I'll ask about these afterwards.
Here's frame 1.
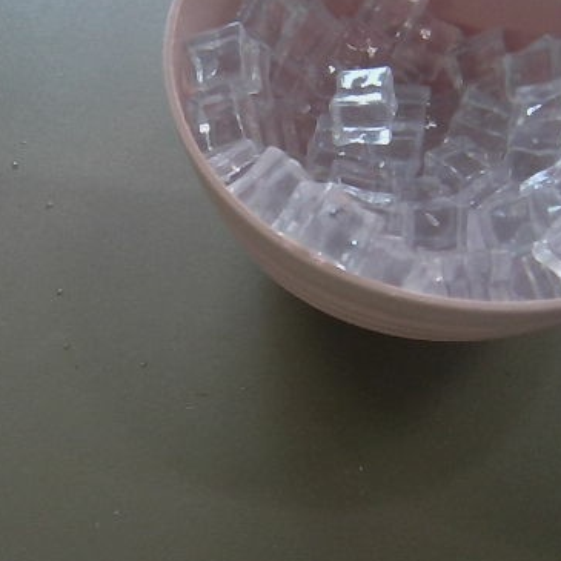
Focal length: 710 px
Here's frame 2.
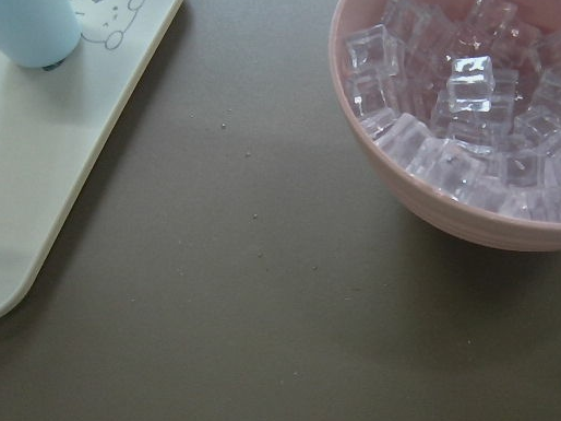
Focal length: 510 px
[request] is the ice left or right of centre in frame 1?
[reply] Right
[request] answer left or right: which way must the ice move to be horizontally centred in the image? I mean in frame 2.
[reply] Left
